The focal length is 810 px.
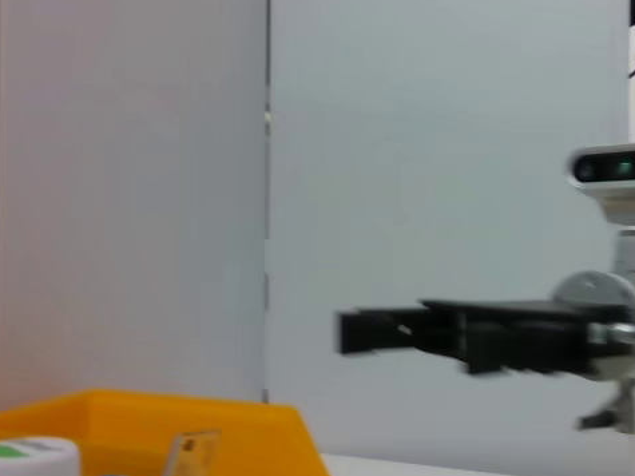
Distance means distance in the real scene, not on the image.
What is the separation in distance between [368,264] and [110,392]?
0.36 m

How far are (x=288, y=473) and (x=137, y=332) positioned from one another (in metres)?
0.25

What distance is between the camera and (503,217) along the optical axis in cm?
85.2

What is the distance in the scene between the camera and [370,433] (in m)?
0.89

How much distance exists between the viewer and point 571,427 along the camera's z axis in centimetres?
83.0

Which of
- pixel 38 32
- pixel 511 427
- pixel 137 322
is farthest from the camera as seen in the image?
pixel 511 427

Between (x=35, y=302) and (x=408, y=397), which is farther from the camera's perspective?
(x=408, y=397)

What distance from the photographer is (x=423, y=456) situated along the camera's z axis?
2.874ft

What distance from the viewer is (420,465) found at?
33.48 inches

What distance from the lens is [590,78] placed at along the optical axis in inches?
32.56

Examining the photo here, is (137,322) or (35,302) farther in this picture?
(137,322)

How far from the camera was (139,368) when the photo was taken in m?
0.76

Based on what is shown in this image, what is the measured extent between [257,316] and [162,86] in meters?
0.29

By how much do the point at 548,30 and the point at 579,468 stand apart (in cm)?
45.1

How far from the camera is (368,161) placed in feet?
2.95

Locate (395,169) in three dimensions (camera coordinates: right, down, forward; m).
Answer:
(0.085, -0.076, 0.890)

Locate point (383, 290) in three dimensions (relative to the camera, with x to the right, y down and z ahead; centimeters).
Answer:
(7.2, 5.8, 89.2)

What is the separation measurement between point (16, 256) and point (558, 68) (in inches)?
21.85

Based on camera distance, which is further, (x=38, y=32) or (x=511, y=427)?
(x=511, y=427)

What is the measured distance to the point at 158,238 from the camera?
78.1 cm

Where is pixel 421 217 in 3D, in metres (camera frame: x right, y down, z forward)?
(0.113, -0.023, 0.880)

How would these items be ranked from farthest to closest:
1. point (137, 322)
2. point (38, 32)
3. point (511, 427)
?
point (511, 427), point (137, 322), point (38, 32)

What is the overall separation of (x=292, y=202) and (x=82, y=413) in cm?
37.7
